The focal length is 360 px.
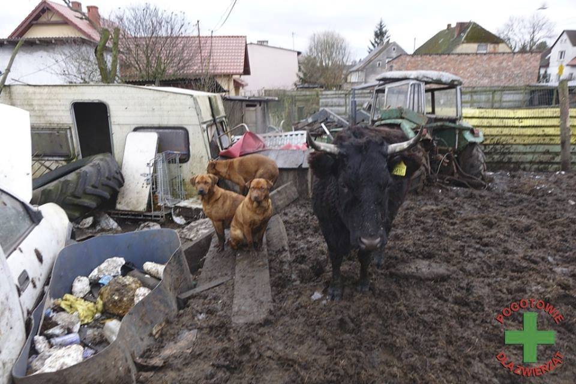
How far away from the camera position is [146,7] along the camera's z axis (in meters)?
15.7

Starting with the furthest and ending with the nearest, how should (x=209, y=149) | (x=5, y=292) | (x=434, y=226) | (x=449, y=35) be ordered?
(x=449, y=35)
(x=209, y=149)
(x=434, y=226)
(x=5, y=292)

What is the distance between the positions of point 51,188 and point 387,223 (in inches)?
207

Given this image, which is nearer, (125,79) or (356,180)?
(356,180)

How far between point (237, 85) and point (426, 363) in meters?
27.0

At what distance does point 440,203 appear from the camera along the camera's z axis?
681cm

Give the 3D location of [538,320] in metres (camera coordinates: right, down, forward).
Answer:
(2.17, 1.11, 3.12)

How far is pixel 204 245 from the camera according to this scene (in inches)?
211

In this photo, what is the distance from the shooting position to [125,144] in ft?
24.4

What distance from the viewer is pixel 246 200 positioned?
170 inches

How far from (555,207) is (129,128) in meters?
8.17

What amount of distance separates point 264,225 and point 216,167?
255cm

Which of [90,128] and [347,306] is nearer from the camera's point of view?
[347,306]

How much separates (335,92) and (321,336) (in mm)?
18757

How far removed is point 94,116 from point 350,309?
7.80 meters

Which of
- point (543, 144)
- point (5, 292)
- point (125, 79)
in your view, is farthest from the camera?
point (125, 79)

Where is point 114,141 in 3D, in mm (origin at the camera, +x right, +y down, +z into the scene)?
(-3613, -1058, 7535)

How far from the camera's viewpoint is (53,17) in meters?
21.6

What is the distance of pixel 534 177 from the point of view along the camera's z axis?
865 centimetres

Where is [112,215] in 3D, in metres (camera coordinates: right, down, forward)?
(-3.53, 0.48, 7.26)

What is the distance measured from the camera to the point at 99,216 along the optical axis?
7.10 meters

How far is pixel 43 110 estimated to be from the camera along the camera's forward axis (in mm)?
7492

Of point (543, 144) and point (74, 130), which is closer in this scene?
point (74, 130)
